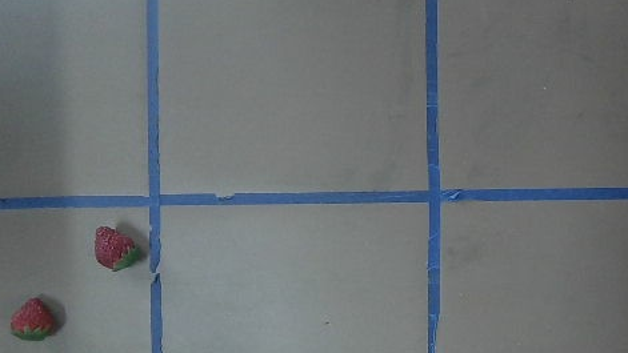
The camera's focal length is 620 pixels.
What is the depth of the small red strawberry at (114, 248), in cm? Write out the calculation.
Real size: about 2.9 cm
Opposite edges: (105, 265), (123, 235)
Size in the image = sqrt((123 - 105)^2 + (265 - 235)^2) = 35 px
Depth = focal length * real size / size in the image = 620 * 2.9 / 35 = 51.4 cm
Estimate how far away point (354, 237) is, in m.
0.534
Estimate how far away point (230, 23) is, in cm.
53.3
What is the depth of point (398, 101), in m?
0.529
